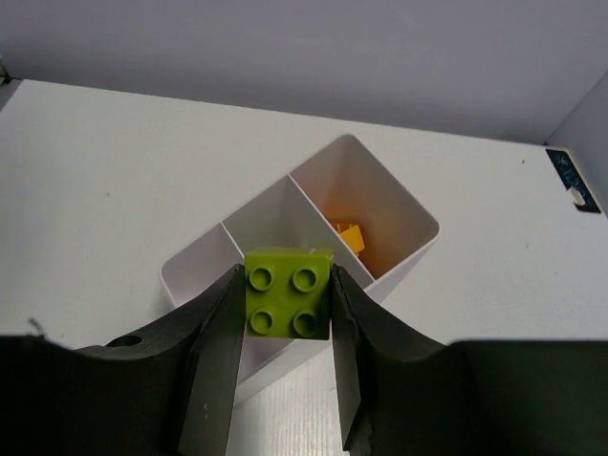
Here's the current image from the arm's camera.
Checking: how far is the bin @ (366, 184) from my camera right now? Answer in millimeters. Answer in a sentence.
The distance from the camera to the bin @ (366, 184) is 261 mm.
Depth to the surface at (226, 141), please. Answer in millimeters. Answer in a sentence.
Measured from the camera, the surface at (226, 141) is 424 mm away.
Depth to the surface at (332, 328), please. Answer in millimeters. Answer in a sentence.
The estimated depth of the surface at (332, 328) from the camera is 130 mm.
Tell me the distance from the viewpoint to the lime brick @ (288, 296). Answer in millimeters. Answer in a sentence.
Looking through the camera, the lime brick @ (288, 296) is about 135 mm away.
